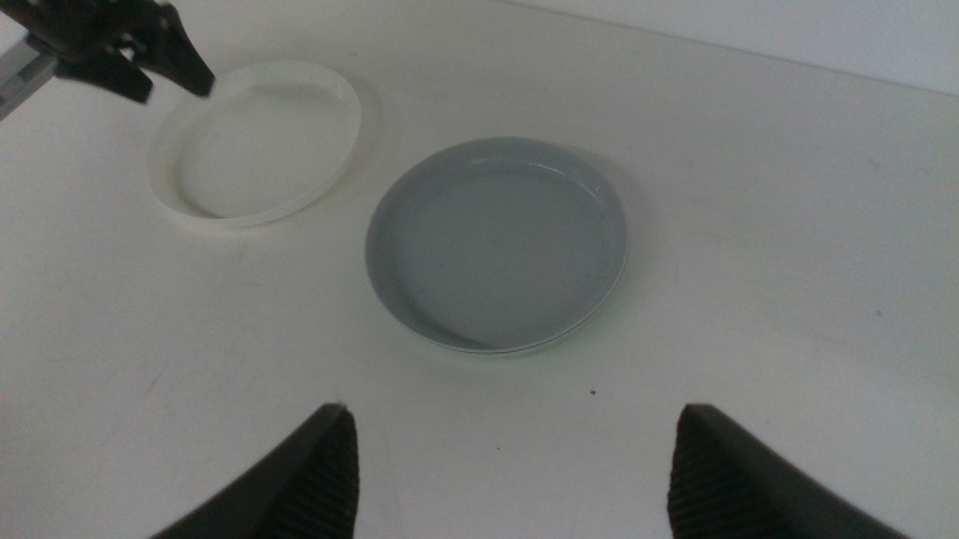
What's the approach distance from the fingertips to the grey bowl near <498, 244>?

36.4 centimetres

